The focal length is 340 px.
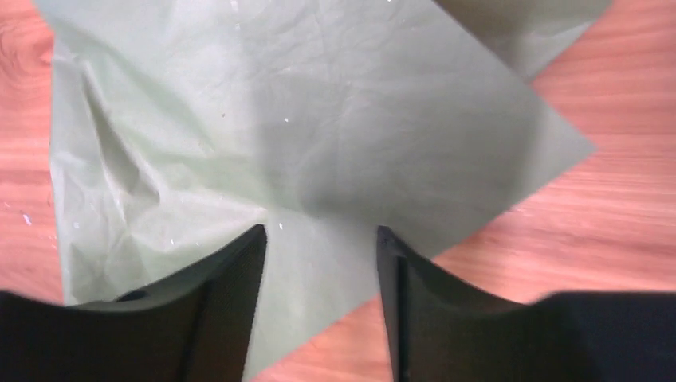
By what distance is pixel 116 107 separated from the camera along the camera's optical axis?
0.194 meters

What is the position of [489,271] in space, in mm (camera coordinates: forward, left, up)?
(168, -76, -41)

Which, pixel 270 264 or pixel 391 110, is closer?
pixel 391 110

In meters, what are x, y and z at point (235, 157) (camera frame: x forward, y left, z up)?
(0.190, 0.055, 0.018)

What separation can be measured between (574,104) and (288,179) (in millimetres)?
136

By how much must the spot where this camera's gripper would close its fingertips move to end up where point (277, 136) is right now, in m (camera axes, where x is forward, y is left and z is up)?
(0.033, 0.024, 0.047)

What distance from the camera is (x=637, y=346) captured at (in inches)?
1.19

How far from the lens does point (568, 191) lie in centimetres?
14.7

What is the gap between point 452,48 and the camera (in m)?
0.150

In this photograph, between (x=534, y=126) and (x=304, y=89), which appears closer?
(x=534, y=126)

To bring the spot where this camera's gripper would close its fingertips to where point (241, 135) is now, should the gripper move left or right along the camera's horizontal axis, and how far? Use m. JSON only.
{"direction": "left", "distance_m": 0.045}

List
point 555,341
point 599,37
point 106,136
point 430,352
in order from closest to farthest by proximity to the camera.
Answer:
point 555,341 → point 430,352 → point 599,37 → point 106,136

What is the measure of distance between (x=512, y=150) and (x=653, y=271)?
76 millimetres

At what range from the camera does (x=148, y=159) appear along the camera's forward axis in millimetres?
201

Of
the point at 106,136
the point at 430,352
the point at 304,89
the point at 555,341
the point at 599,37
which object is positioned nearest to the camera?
the point at 555,341

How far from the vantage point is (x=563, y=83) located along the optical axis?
5.47 inches

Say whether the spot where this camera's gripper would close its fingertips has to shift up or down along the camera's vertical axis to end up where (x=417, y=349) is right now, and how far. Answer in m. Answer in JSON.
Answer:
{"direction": "down", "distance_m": 0.018}

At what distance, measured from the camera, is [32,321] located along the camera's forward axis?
39mm

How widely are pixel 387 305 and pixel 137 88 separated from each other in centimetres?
17.5

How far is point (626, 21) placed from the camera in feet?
0.417

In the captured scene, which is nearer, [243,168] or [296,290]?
[243,168]

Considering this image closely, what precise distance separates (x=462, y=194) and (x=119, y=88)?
0.636 feet

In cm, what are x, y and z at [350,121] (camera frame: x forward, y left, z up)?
(17.2, -0.8, 3.4)

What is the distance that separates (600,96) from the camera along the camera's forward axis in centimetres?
13.5

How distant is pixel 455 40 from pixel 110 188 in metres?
0.208

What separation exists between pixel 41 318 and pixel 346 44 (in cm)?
15.5

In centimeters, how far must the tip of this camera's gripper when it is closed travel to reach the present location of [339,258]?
5.4
